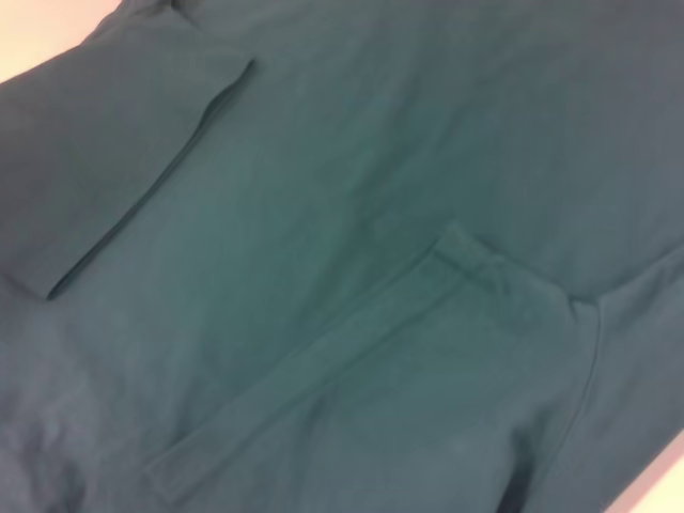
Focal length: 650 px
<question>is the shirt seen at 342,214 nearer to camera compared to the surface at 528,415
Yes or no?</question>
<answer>no</answer>
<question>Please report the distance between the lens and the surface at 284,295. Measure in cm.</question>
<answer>32.8 centimetres, roughly.</answer>
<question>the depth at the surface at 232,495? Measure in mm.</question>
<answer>282 millimetres from the camera.</answer>
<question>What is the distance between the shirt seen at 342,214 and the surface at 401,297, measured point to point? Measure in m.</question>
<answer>Somewhere around 0.060 metres.</answer>
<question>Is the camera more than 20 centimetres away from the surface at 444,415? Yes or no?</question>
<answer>yes</answer>
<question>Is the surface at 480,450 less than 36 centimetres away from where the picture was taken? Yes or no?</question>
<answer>yes</answer>
